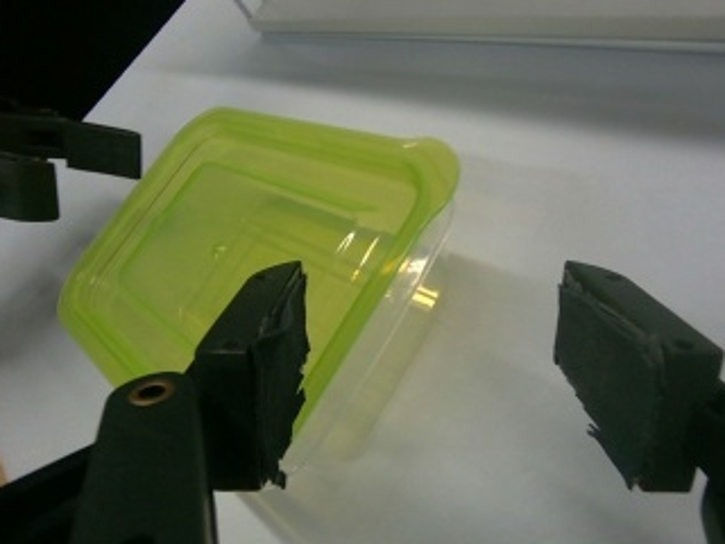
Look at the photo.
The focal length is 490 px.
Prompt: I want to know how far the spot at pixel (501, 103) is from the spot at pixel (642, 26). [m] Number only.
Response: 0.058

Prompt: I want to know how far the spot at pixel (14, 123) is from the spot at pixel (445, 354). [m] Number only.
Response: 0.231

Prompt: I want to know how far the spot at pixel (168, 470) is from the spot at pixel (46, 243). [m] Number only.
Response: 0.368

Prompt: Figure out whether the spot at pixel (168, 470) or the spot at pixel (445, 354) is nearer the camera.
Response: spot at pixel (168, 470)

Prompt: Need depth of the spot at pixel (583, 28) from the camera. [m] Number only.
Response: 0.193

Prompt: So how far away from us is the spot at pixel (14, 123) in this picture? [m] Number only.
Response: 0.244

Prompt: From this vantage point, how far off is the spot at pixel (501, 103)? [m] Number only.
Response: 0.208

